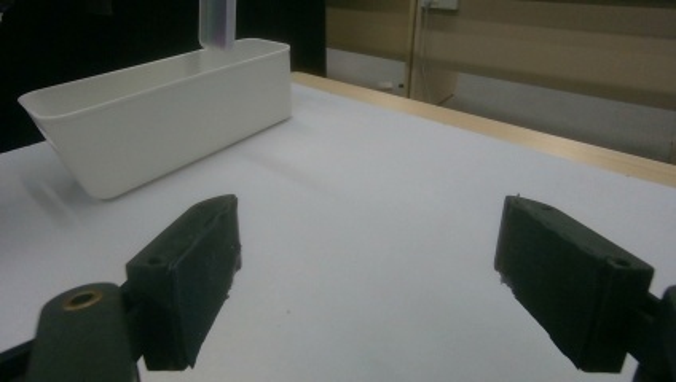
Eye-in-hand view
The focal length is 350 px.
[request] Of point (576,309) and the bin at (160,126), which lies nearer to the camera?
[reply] That would be point (576,309).
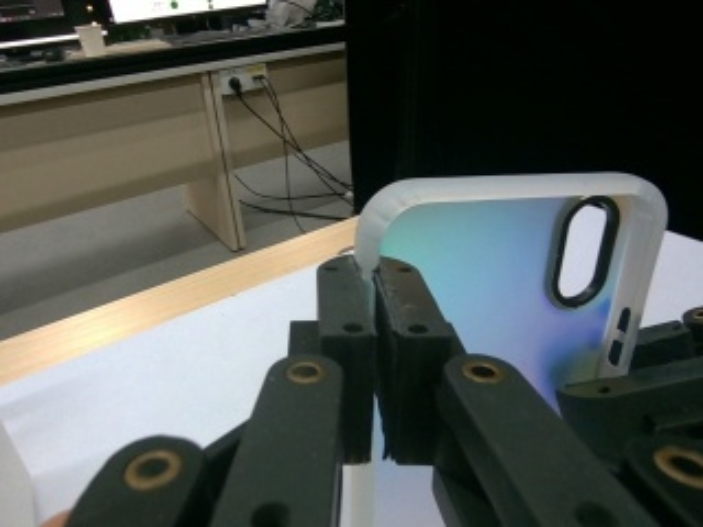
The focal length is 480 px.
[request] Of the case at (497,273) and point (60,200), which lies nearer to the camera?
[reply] That would be the case at (497,273).
